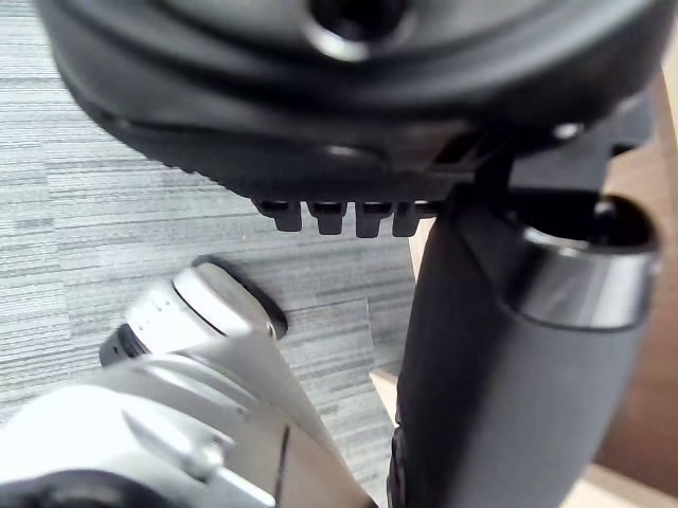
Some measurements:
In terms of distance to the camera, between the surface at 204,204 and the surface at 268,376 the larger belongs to the surface at 204,204.
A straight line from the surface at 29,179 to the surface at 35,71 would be 16.8 centimetres long.
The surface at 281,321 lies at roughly 54.9 centimetres from the camera.
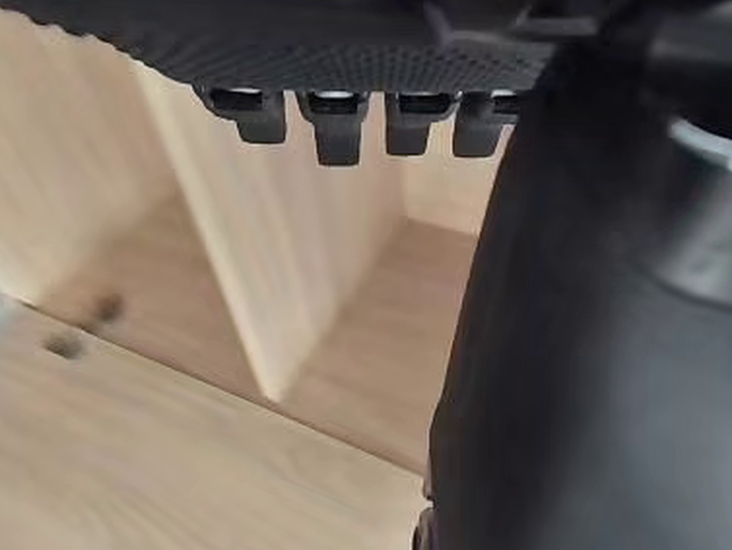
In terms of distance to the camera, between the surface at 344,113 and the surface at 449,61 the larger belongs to the surface at 344,113.
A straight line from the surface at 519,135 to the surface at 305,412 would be 59.3 centimetres long.
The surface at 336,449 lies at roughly 59.6 centimetres from the camera.
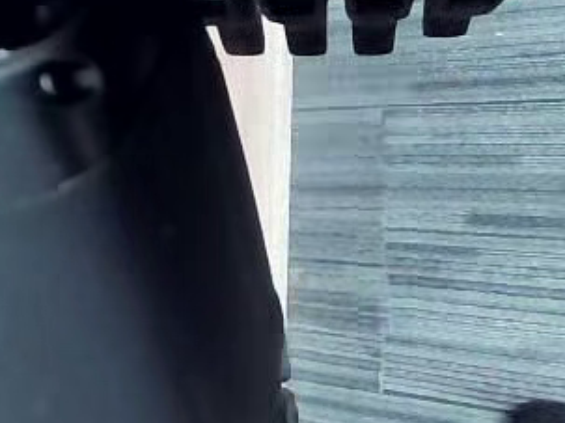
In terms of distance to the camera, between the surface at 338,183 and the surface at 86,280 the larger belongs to the surface at 338,183.
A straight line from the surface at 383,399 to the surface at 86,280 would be 63.3 centimetres long.
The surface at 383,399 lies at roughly 64.3 centimetres from the camera.
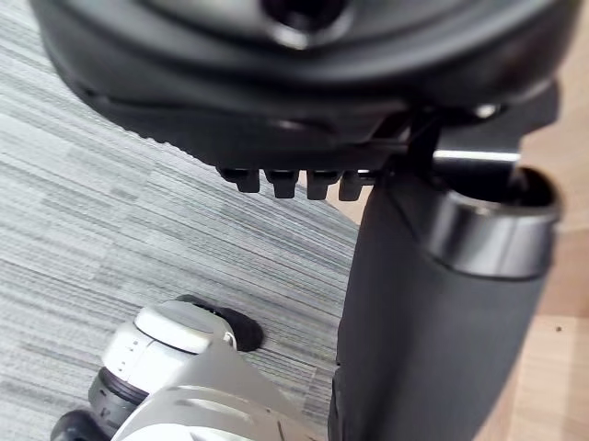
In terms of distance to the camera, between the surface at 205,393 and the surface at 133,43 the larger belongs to the surface at 205,393.
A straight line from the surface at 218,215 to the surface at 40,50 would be 48.4 centimetres long.
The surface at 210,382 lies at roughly 18.7 centimetres from the camera.
